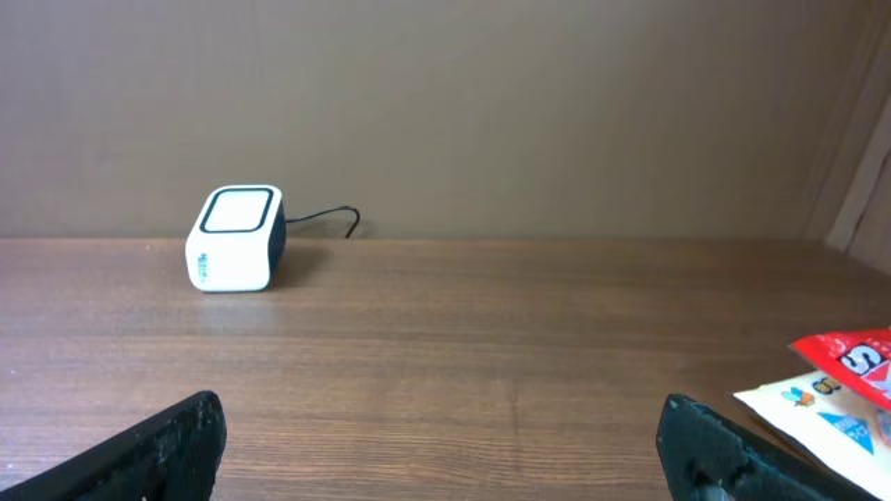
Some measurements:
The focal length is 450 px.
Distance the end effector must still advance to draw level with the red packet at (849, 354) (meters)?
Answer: 0.160
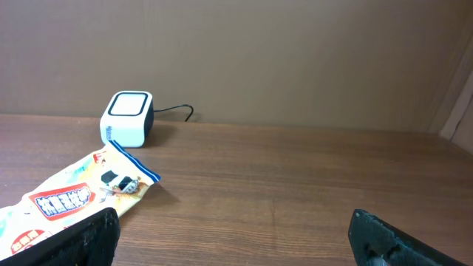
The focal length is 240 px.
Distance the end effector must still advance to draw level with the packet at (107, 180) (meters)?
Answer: 0.205
